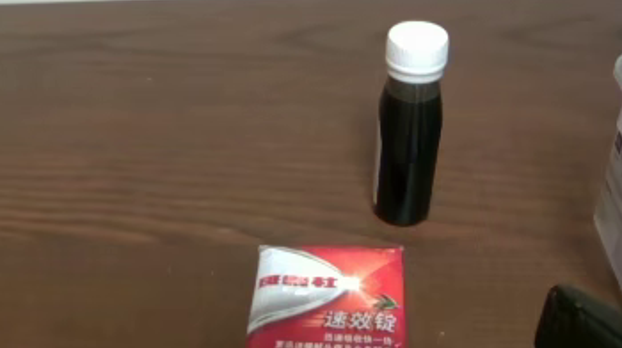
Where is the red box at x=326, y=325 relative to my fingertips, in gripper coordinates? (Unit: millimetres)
right: 29 mm / down: 90 mm / forward: 85 mm

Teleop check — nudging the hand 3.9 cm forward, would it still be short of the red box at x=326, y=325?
yes

